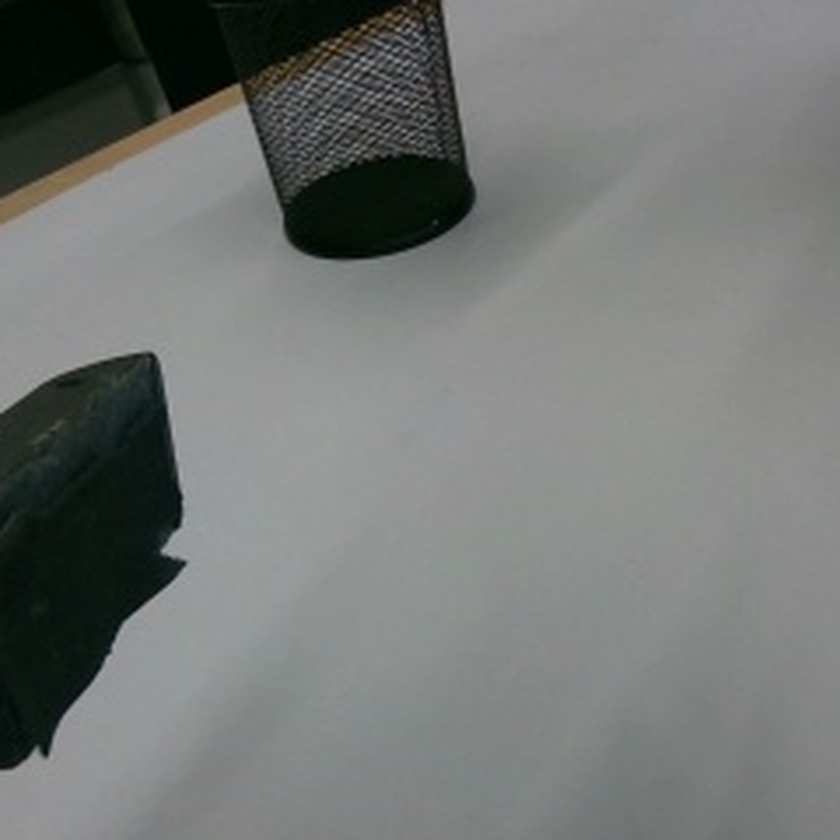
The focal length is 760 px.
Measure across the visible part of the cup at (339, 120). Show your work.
True size ≈ 7.6 cm
Opposite edges: (256, 135), (452, 100)
Size in pixels = √((452 - 256)² + (135 - 100)²) = 199 px
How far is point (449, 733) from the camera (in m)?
0.151
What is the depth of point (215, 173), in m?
0.402
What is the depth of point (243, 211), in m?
0.359
